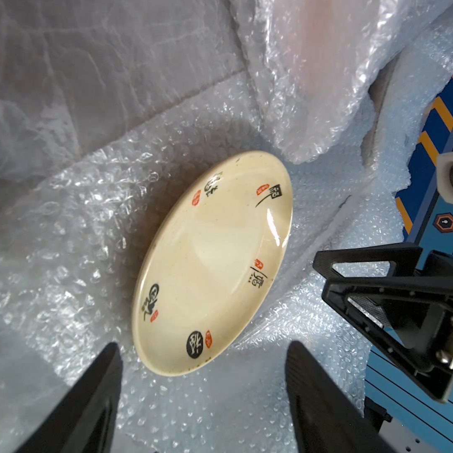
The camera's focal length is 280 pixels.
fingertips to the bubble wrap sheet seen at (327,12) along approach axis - 9.6 centimetres
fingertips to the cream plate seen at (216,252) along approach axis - 10.7 centimetres
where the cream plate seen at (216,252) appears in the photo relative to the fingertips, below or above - above
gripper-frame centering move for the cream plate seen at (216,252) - 0.8 centimetres right; 4.0 centimetres down
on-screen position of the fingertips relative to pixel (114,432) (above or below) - above
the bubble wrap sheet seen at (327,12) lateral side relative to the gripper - right
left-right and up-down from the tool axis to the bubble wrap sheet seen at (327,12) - 5.9 centimetres right; 10.2 centimetres up
